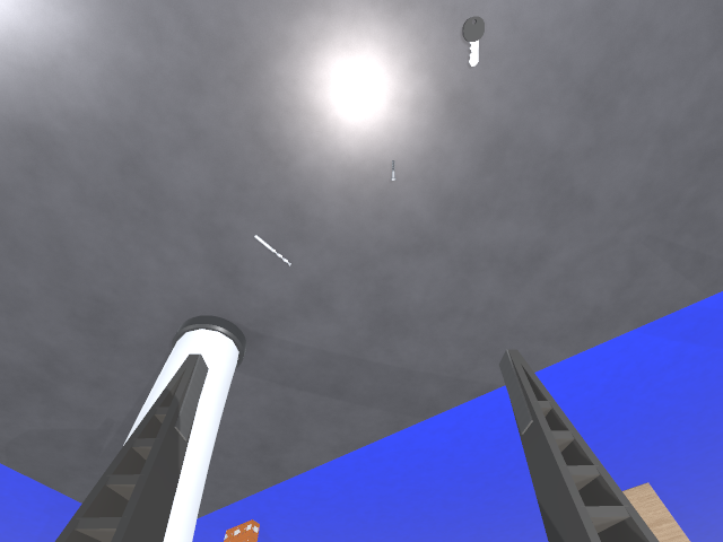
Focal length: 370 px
what sideways move puts the gripper in line with the key near (473, 36), in meters? Answer in a sentence. Answer: The sideways correction needed to align the end effector with the key near (473, 36) is 0.108 m to the right.
Along the approach vector, what's the offset from the TCP to the key near (473, 36), in meters? Answer in a sentence. Answer: In the pointing direction, the distance still to close between the jaws and the key near (473, 36) is 0.312 m.
Which of the drill bit near (271, 248) and point (250, 353) has the smaller distance to the fingertips? Answer in a sentence. Answer: Comparing the drill bit near (271, 248) with point (250, 353), the fingertips are nearer to the drill bit near (271, 248).
teleop check: sideways distance from claw to point (136, 40), in meters? Answer in a sentence. Answer: Lining my fingers up with point (136, 40) takes a sideways move of 0.186 m to the left.
Hey, is point (314, 233) within 0.17 m of your fingertips right now? (yes/no) Answer: No
